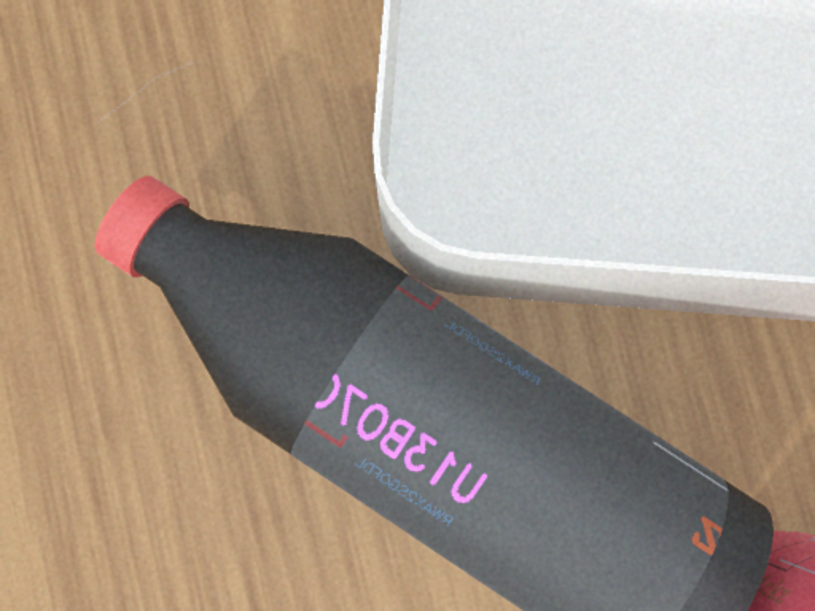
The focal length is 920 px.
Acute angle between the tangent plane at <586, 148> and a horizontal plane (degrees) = 0 degrees
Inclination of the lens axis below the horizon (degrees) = 83 degrees
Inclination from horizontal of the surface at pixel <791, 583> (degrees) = 90 degrees
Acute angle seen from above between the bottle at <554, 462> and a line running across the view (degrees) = 33 degrees
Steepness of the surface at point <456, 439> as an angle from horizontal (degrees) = 4 degrees
